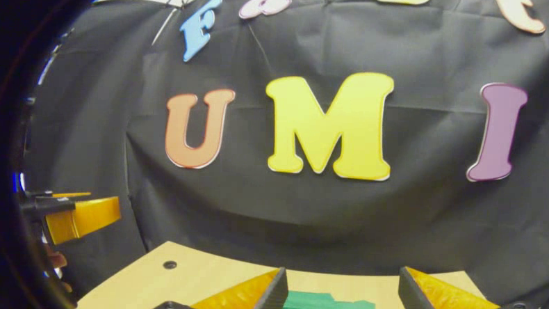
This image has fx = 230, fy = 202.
1. I'd like the distance from the camera to the point at (450, 231).
Roughly 43.8 cm.
2. I'd like the distance from the camera to the point at (477, 225).
Roughly 39.7 cm.
3. I'd like the distance from the camera to the point at (198, 114).
Roughly 76.6 cm.
4. I'd like the distance from the camera to the point at (247, 223).
Roughly 69.5 cm.
5. I'd like the distance from the camera to the point at (478, 46).
Roughly 38.2 cm.
